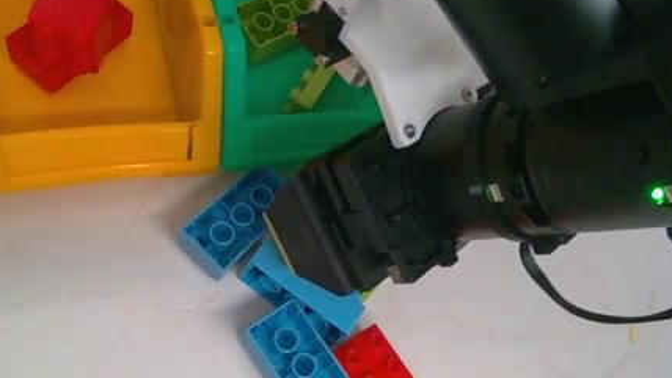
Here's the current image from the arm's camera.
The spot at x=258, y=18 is 26 millimetres above the table.
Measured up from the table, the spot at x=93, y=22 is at 58 millimetres.
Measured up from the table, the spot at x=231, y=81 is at 69 millimetres.
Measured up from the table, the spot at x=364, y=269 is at 83 millimetres.
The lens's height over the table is 323 millimetres.
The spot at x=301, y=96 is 33 millimetres above the table.
